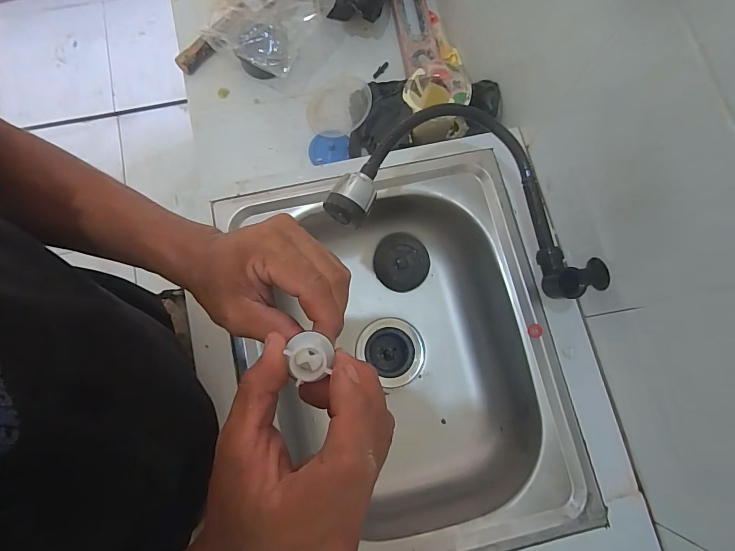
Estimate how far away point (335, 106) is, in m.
0.691
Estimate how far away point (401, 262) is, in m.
0.649
